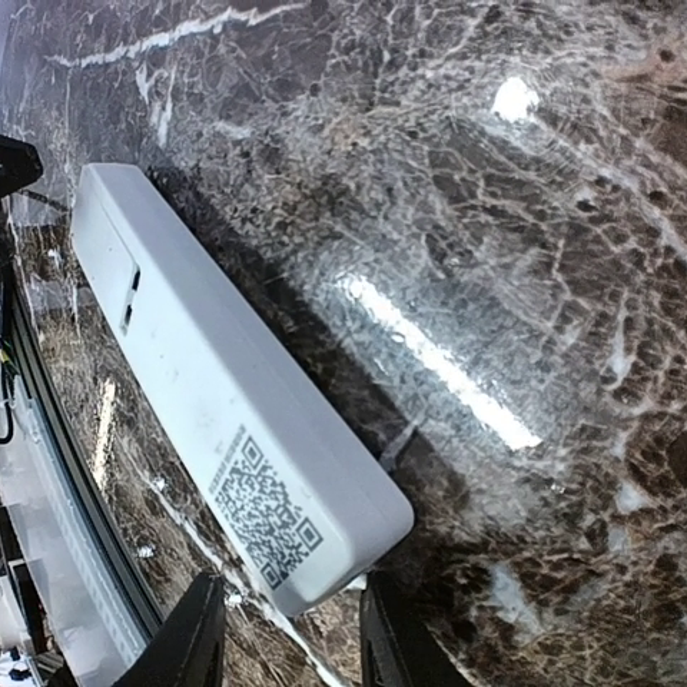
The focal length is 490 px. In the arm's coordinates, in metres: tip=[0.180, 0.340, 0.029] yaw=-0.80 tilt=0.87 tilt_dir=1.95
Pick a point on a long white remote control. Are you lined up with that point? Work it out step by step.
Long white remote control: at (295, 490)
Going straight down, the gripper lands at: (294, 593)
Gap right in the image ≈ 0.004 m
Gap up in the image ≈ 0.027 m
Image right, in the arm's axes = (cos(yaw), sin(yaw)) = (cos(-0.80), sin(-0.80)) = (0.697, -0.717)
Image up, in the arm's axes = (-sin(yaw), cos(yaw)) = (0.717, 0.697)
Move = gap right · image right + gap up · image up = 0.004 · (0.697, -0.717) + 0.027 · (0.717, 0.697) = (0.022, 0.016) m
Target = tip + move = (0.180, 0.340) + (0.022, 0.016) = (0.202, 0.356) m
Distance to move = √(0.022² + 0.016²) = 0.027 m
Lined up (within 0.02 m)? 0.027 ≥ 0.02, so no
